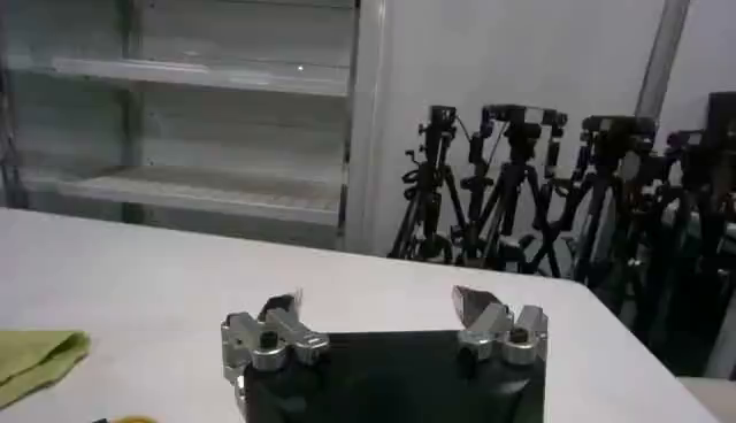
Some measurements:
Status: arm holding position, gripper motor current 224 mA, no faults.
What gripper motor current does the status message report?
224 mA
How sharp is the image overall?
Somewhat soft and grainy.
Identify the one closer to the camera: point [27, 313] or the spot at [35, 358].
the spot at [35, 358]
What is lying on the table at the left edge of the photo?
It is a folded green cloth.
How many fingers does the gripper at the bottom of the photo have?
The gripper has two fingers.
